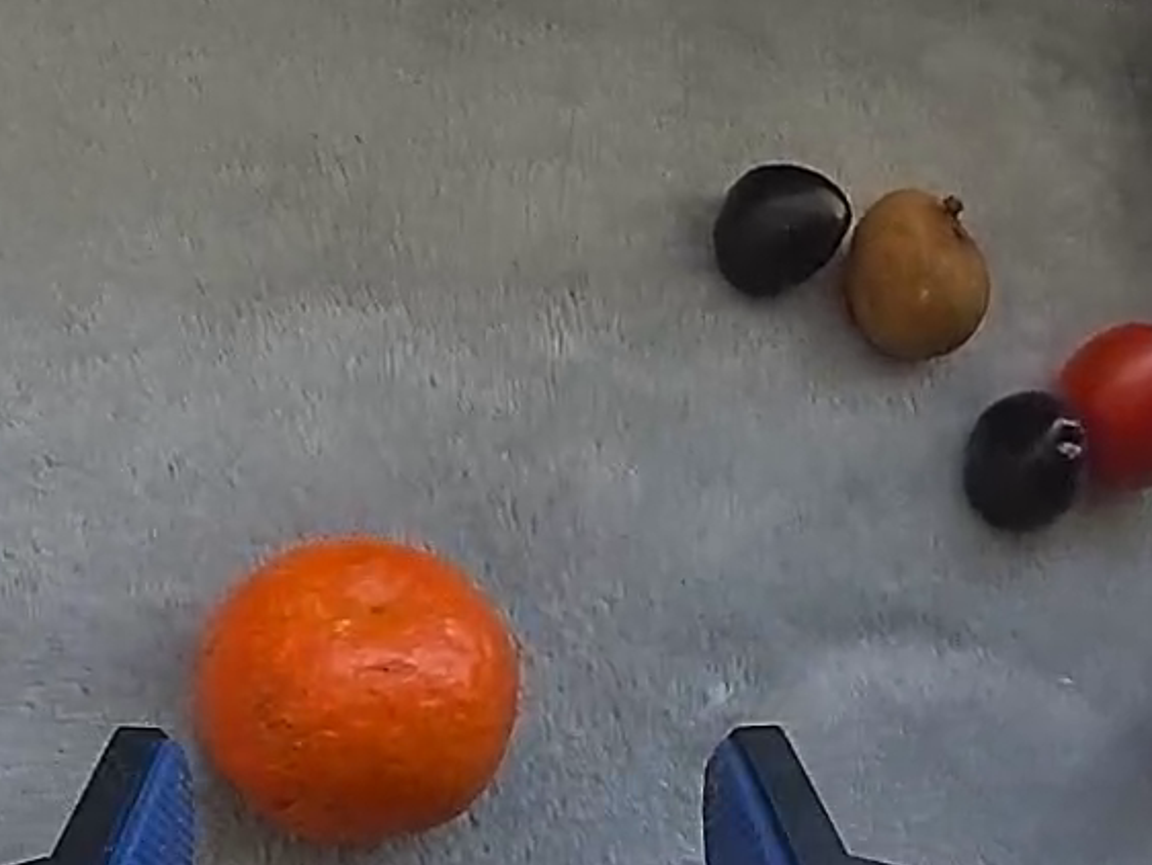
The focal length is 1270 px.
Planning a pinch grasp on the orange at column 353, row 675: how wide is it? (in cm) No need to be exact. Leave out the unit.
4
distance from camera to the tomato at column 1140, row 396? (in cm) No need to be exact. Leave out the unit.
21
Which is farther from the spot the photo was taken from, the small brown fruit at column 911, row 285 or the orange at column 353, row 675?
small brown fruit
